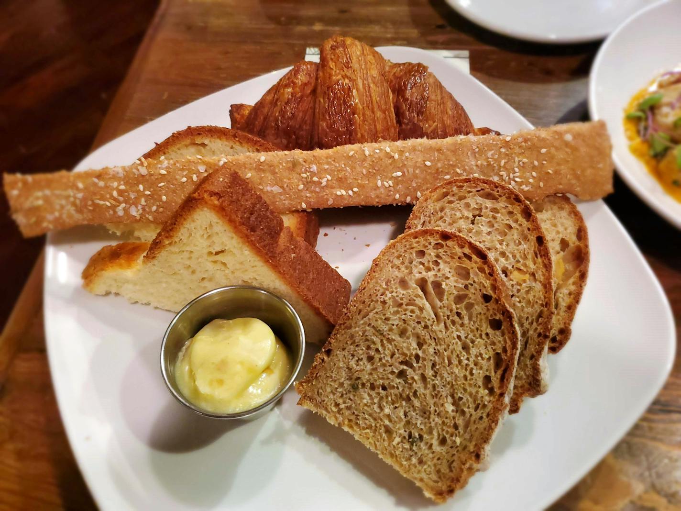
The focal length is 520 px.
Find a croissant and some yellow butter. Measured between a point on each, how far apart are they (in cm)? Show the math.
Croissant: at (352, 103), depth ≈ 25.3 cm
Yellow butter: at (232, 365), depth ≈ 19.5 cm
Difference in the image plane ≈ 12.4 cm
Depth difference = 25.3 − 19.5 = 5.8 cm
Total distance = √(difference in the image plane² + depth difference²) = √(12.4² + 5.8²) = 13.7 cm
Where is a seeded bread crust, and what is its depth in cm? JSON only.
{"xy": [342, 166], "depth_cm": 24.8}
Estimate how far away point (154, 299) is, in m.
0.245
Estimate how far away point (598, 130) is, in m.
0.253
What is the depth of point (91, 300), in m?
0.247
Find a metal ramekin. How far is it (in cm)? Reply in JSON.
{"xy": [233, 310], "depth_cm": 23.0}
